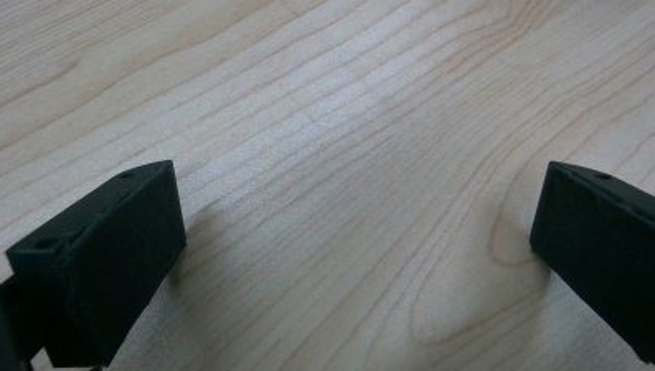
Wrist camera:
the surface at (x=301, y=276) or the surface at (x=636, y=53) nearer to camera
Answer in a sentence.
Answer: Of the surface at (x=301, y=276) and the surface at (x=636, y=53), nearest the camera position is the surface at (x=301, y=276).
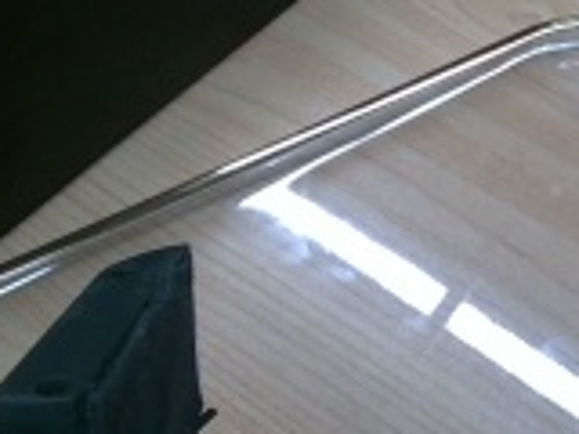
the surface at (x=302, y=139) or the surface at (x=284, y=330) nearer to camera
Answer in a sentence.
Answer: Of the surface at (x=302, y=139) and the surface at (x=284, y=330), nearest the camera position is the surface at (x=284, y=330).
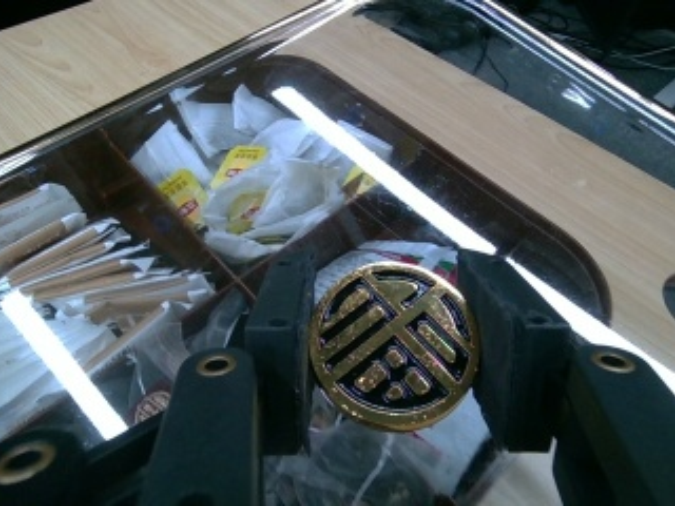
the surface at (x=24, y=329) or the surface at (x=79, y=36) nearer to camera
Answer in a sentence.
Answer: Of the surface at (x=24, y=329) and the surface at (x=79, y=36), nearest the camera position is the surface at (x=24, y=329).
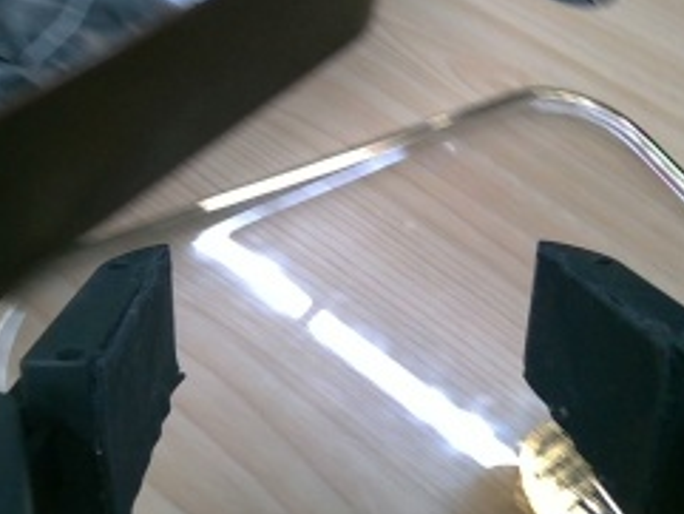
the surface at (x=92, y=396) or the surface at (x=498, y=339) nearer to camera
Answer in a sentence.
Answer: Of the surface at (x=92, y=396) and the surface at (x=498, y=339), nearest the camera position is the surface at (x=92, y=396).
